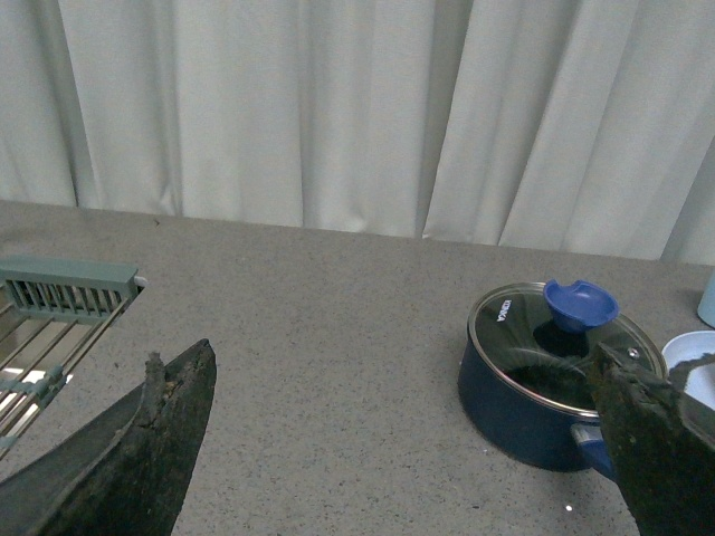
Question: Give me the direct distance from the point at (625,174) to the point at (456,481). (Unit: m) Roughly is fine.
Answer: 0.53 meters.

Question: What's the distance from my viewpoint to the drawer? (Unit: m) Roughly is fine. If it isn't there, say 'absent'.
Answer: absent

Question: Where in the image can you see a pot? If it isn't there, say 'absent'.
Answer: (520,403)

